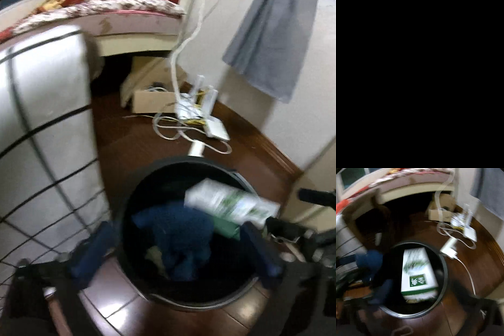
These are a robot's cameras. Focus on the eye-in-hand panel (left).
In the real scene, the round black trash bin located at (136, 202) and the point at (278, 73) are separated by 55.7 cm, point to point.
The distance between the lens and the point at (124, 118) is 70.2 cm.
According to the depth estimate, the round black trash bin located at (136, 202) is 25.7 cm from the camera.
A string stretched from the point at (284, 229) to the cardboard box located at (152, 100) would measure 69.3 cm.
